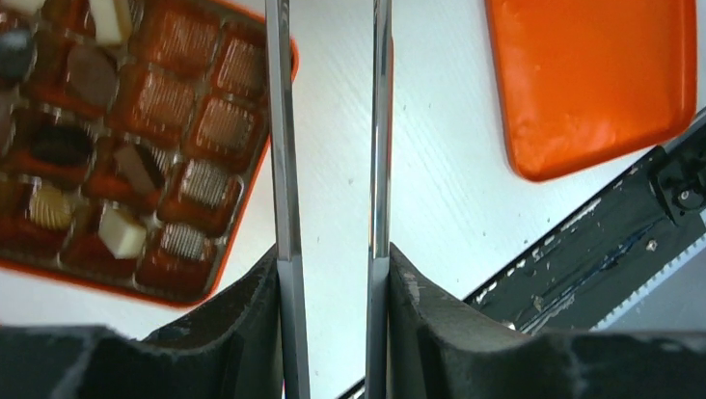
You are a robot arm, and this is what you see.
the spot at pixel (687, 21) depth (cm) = 36
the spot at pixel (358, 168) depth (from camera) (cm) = 32
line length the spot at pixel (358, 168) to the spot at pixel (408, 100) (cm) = 6
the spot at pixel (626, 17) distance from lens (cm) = 35
